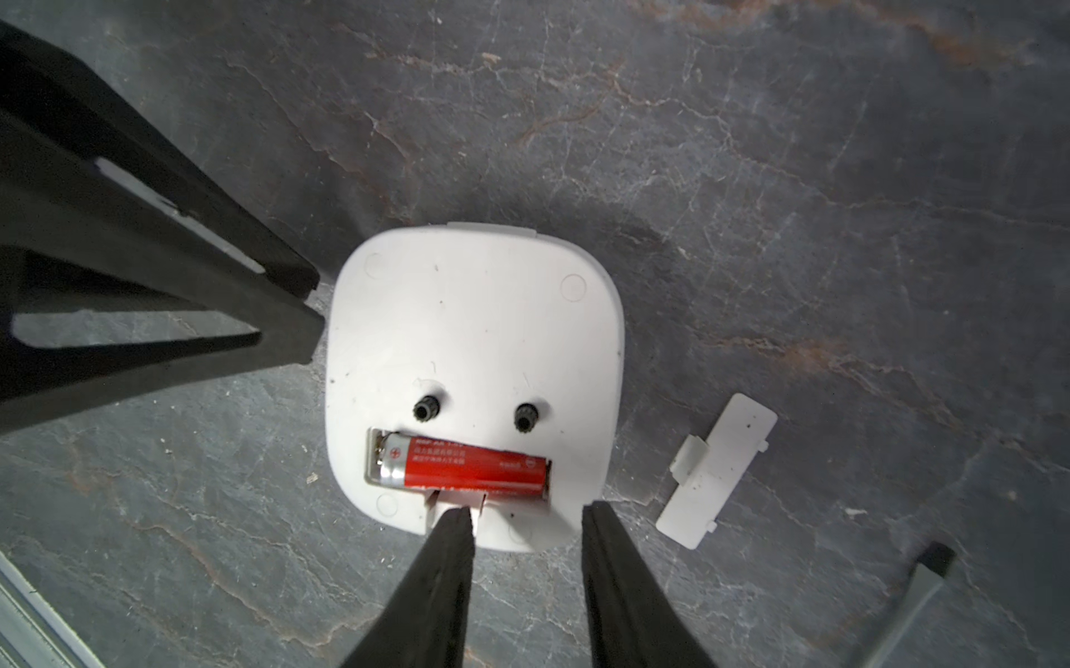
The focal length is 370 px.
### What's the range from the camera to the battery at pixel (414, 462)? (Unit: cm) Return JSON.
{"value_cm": 11.5}

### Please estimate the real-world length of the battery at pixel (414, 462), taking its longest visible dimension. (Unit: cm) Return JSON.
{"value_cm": 5.7}

